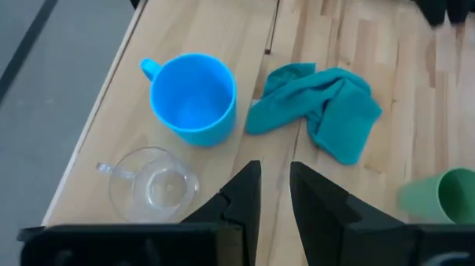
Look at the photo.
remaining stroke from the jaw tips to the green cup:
25.3 cm
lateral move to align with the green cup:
31.5 cm right
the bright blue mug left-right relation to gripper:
Left
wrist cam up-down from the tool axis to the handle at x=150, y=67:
2.3 cm up
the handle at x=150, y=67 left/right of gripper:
Left
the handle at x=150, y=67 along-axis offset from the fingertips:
19.1 cm
